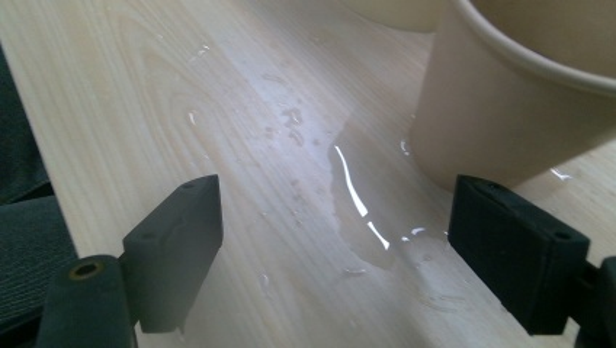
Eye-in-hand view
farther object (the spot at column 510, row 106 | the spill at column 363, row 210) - the spill at column 363, row 210
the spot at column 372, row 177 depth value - 147 mm
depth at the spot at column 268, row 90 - 171 mm
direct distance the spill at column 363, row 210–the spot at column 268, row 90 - 83 mm
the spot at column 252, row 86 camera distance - 173 mm
